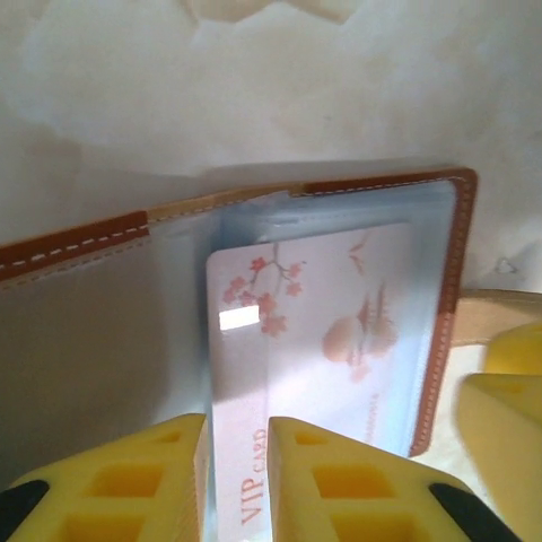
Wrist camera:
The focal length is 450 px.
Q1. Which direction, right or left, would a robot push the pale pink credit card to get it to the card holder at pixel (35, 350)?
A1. left

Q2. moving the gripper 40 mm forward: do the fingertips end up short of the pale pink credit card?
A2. No.

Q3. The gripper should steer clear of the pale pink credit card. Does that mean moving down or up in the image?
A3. down

